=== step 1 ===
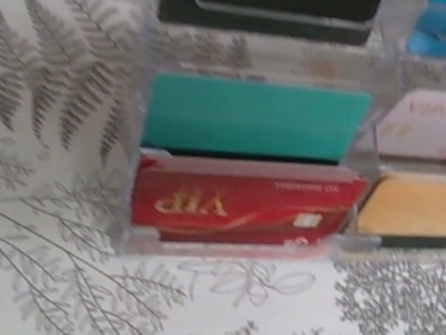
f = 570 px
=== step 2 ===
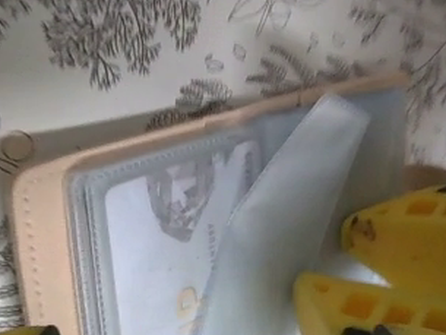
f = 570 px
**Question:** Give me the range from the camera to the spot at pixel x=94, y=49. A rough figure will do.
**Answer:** 0.14 m.

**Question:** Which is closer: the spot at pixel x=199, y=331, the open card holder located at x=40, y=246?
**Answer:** The open card holder located at x=40, y=246.

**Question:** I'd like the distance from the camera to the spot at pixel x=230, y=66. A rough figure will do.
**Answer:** 0.17 m.

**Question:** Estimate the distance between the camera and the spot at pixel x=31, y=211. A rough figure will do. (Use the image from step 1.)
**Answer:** 0.24 m.

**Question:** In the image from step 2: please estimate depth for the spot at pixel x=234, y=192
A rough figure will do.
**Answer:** 0.17 m.

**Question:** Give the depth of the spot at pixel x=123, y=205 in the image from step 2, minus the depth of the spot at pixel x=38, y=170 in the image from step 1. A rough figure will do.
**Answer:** -0.10 m.

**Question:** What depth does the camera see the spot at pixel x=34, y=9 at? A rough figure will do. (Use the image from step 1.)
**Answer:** 0.27 m.

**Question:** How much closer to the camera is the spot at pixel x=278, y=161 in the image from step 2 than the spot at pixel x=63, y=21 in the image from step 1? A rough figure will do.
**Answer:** 0.09 m.

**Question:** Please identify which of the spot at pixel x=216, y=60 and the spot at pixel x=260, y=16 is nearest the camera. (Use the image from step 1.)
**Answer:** The spot at pixel x=260, y=16.

